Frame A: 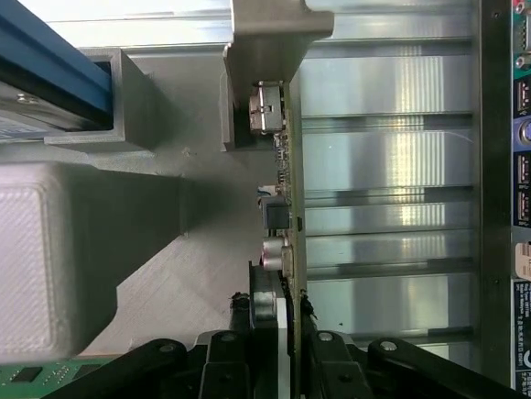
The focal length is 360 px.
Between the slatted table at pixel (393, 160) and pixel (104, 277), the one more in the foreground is pixel (104, 277).
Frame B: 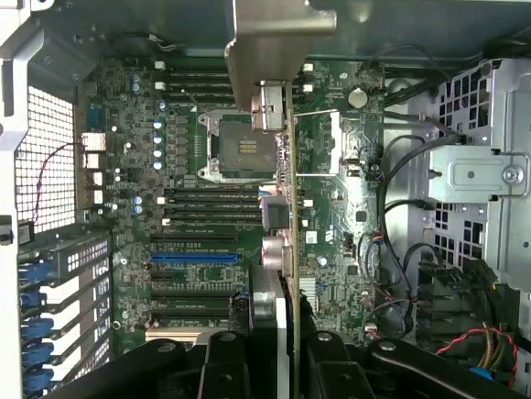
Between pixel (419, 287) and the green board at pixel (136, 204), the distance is 293 millimeters.
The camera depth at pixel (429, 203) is 398 millimeters.
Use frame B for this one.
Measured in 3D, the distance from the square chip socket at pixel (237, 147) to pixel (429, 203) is 217 millimeters.
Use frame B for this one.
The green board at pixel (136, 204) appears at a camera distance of 373 millimeters.
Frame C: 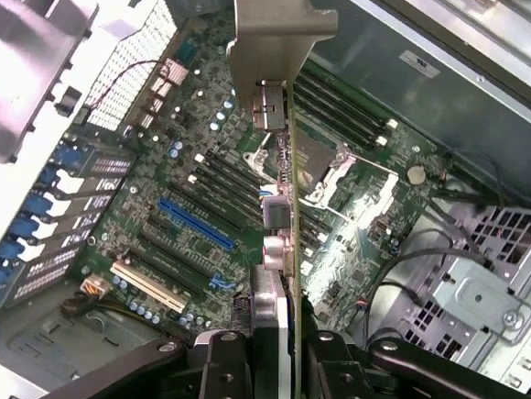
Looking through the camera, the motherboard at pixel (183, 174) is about 375 millimeters away.
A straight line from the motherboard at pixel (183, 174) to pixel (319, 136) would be 147 millimeters long.
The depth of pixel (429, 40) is 231 millimeters.
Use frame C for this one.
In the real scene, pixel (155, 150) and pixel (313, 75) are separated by 180 millimeters, point to point.
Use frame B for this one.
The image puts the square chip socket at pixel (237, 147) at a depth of 374 millimeters.
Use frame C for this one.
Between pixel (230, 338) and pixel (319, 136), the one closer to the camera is pixel (230, 338).
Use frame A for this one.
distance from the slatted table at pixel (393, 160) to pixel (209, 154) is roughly 100 millimeters
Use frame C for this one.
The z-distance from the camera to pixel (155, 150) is 373 millimeters.
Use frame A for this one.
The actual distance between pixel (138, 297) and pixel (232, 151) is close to 93 millimeters.
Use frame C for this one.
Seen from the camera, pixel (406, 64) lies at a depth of 271 millimeters.
